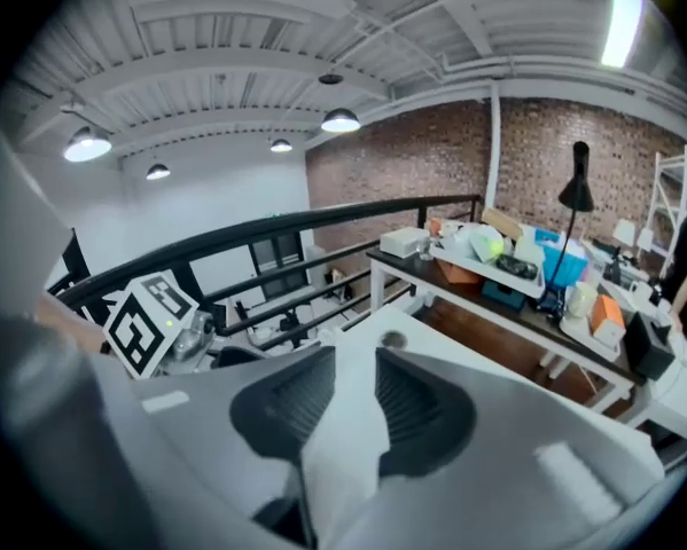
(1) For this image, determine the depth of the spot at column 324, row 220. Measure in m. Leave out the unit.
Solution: 0.714
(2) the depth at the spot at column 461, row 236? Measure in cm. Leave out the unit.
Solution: 49.1
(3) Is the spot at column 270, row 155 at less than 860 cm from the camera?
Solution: Yes.
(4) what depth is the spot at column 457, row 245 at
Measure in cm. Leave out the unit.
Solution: 49.2
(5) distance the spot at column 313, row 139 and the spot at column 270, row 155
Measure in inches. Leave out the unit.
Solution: 57.9
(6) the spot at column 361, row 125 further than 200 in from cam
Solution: No.
